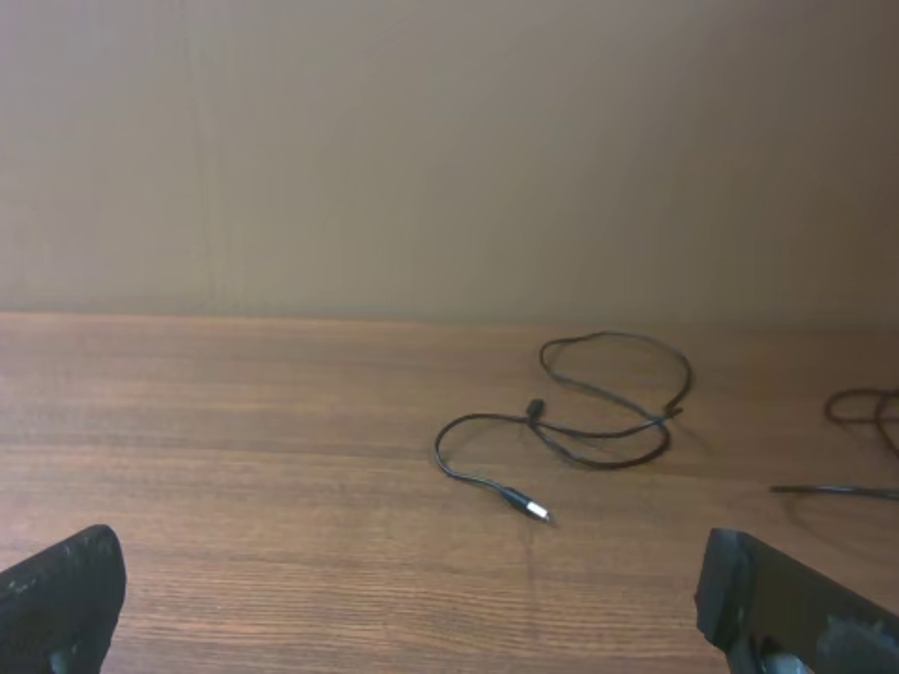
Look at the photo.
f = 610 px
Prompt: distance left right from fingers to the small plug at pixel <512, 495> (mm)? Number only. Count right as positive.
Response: 56

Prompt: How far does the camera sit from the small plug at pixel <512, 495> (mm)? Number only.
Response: 383

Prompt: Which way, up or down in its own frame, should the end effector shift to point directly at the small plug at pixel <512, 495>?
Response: down

